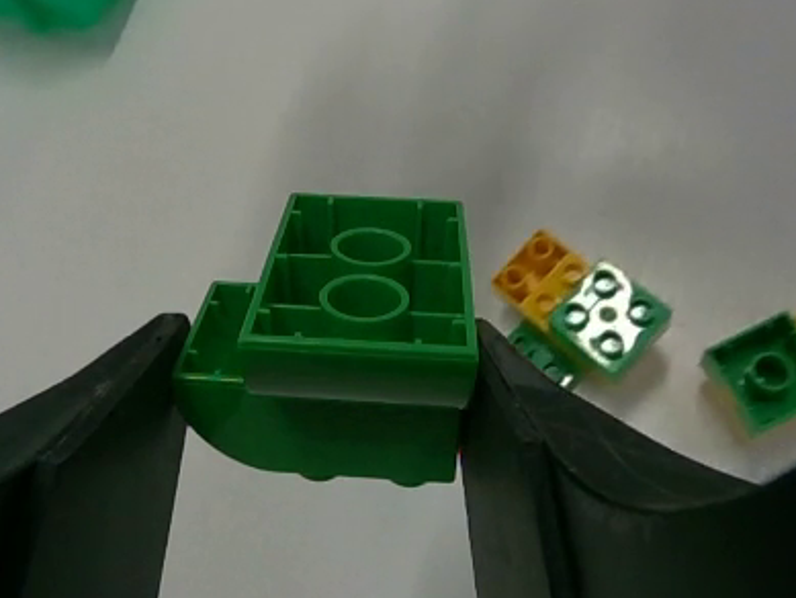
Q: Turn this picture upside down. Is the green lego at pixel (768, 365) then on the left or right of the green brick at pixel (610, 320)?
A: Left.
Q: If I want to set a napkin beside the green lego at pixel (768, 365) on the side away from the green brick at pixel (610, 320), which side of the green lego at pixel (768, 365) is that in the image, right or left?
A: Right.
